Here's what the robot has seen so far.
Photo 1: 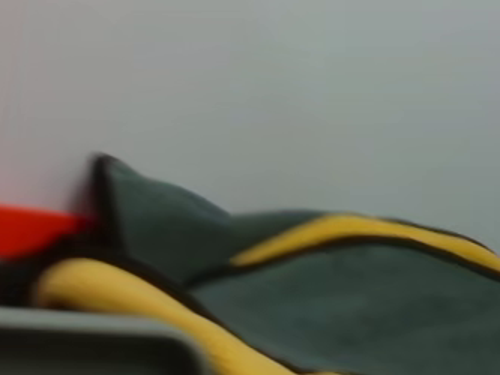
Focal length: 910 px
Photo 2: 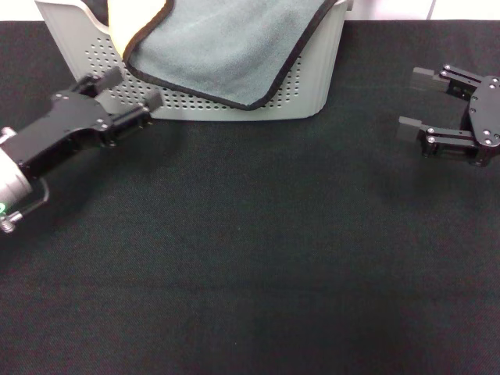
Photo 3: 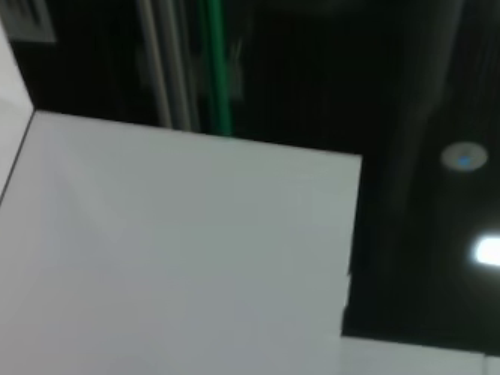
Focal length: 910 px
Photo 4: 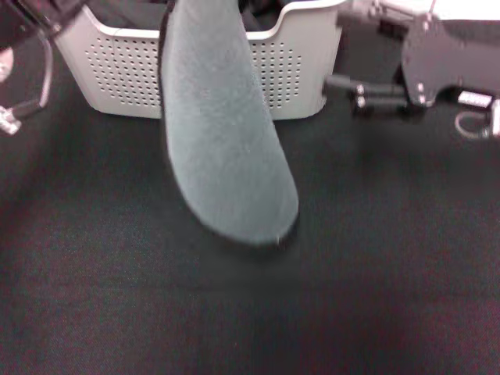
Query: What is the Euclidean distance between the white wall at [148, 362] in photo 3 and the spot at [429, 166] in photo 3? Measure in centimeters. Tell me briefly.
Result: Just about 318.0 centimetres.
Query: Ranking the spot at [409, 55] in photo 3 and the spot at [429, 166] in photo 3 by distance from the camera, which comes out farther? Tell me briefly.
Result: The spot at [429, 166] in photo 3 lies farther out.
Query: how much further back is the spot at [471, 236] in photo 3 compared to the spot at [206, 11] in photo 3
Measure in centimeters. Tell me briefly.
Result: Close to 128.7 centimetres.
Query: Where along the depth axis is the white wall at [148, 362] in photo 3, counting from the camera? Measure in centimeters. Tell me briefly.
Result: Around 98.2 centimetres.
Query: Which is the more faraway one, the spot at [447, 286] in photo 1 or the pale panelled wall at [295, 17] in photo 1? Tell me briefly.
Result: It's the pale panelled wall at [295, 17] in photo 1.
